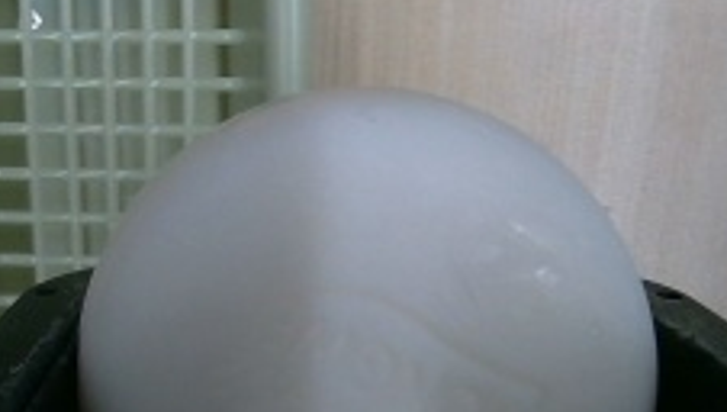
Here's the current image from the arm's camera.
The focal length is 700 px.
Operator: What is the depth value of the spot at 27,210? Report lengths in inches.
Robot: That's 6.0 in.
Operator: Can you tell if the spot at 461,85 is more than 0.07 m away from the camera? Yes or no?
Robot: yes
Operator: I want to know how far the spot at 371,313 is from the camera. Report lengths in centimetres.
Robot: About 6.7 cm.
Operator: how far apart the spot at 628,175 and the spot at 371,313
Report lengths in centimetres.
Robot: About 12.5 cm.
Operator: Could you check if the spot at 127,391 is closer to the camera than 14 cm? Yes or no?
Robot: yes
